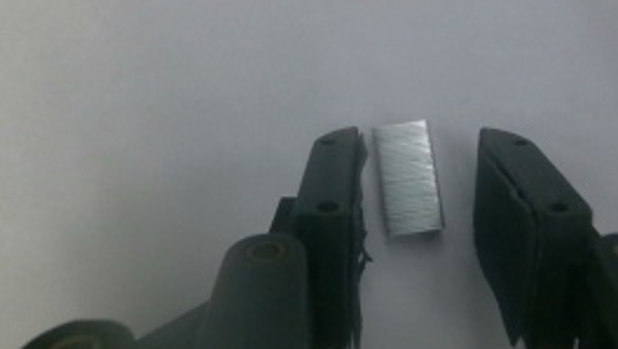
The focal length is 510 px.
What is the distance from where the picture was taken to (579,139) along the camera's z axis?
11.1 cm

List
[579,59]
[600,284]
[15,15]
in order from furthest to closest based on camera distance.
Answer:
[15,15]
[579,59]
[600,284]

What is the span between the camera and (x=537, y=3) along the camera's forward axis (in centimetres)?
11.5

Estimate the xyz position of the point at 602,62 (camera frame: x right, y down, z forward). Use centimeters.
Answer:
(7.0, -2.6, 11.1)

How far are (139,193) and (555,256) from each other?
0.09 meters

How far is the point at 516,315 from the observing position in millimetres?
75

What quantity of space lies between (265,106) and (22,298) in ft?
0.23

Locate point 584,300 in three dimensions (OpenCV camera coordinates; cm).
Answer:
(3.8, 1.7, 6.6)

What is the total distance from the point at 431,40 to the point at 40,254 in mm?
105

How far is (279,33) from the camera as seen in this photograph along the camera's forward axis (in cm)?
12.4

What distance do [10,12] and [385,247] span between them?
0.11 metres

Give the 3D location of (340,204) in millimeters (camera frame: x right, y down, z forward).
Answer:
(5, 4, 71)

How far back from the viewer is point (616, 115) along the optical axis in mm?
110

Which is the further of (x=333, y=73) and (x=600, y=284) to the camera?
(x=333, y=73)

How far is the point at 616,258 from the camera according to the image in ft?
0.20

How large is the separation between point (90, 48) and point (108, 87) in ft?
0.04

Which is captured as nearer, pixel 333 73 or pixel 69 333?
pixel 69 333

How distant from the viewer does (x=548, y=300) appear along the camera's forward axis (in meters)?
0.07

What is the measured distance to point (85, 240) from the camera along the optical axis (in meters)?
0.13

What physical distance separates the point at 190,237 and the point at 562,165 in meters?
0.09

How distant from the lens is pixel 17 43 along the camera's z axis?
0.440ft

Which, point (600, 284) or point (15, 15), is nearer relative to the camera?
point (600, 284)

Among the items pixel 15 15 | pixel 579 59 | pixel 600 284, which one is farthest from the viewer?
pixel 15 15
